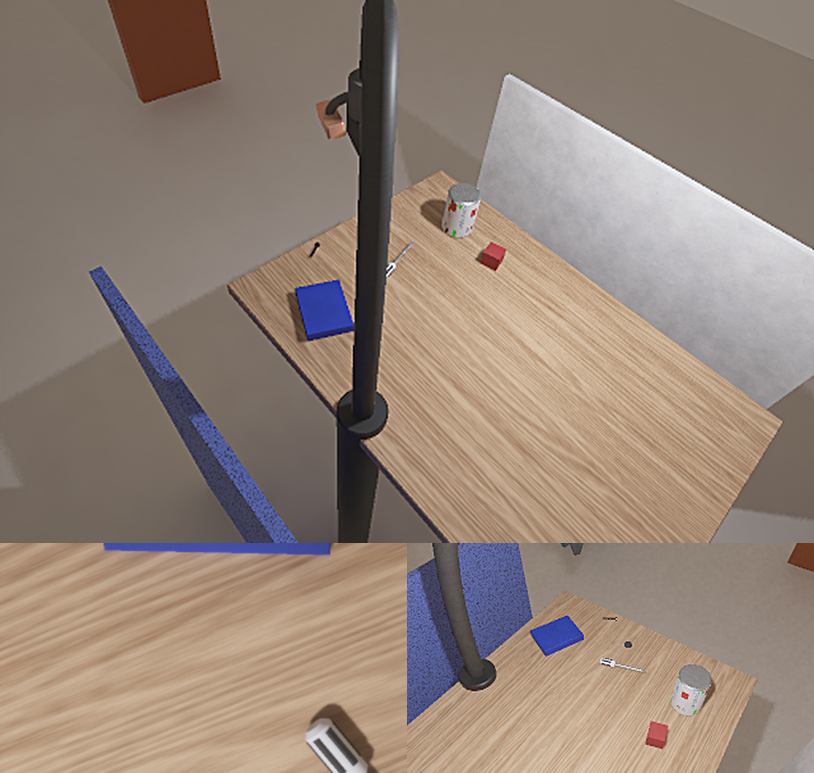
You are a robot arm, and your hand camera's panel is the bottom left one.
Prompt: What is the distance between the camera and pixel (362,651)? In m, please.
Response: It's roughly 0.401 metres from the lens.

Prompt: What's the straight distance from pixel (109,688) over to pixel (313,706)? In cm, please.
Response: approx 11.7 centimetres

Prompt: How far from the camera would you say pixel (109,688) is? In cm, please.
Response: It's about 42.4 centimetres away.

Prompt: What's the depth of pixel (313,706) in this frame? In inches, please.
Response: 16.2 inches or so.

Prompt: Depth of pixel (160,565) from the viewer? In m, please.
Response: Estimated at 0.407 metres.

